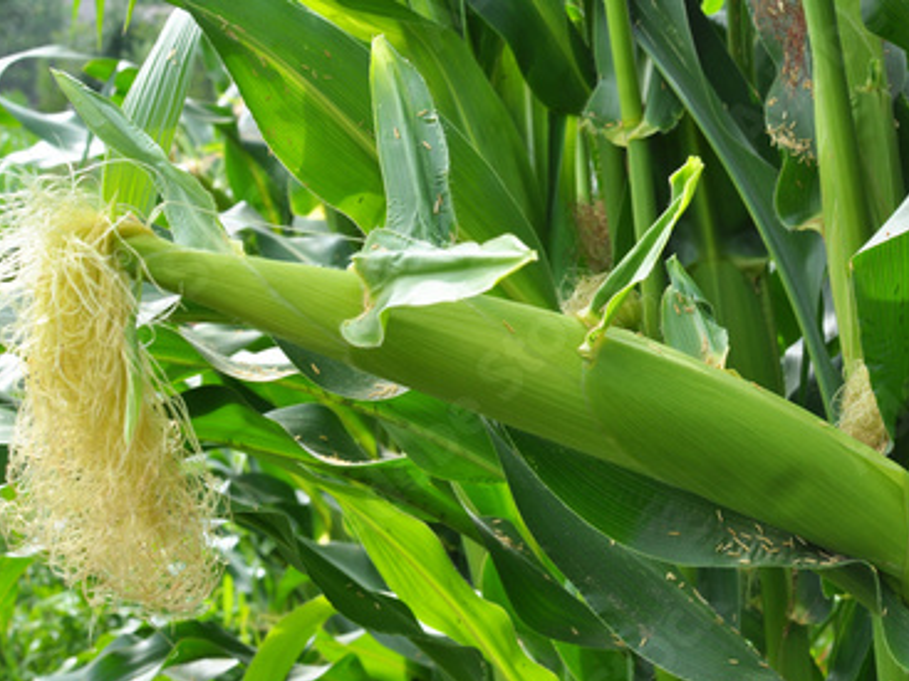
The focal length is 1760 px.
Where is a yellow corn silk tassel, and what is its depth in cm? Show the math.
Location: (97, 419)
Edge pixels: (33, 191), (152, 612)
Span in pixels = √((152 − 33)² + (612 − 191)²) = 437 px
Physical span ≈ 12.8 cm
Depth = focal length × physical span / span in pixels = 1760 × 12.8 / 437 = 51.6 cm
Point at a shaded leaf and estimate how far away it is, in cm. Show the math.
Location: (409, 149)
Edge pixels: (382, 38), (429, 243)
Span in pixels = √((429 − 382)² + (243 − 38)²) = 210 px
Physical span ≈ 6.1 cm
Depth = focal length × physical span / span in pixels = 1760 × 6.1 / 210 = 51.1 cm
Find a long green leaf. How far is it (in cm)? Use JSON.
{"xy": [459, 615], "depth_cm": 77.9}
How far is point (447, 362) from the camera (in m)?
0.477
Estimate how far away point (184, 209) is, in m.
0.491
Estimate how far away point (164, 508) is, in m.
0.537
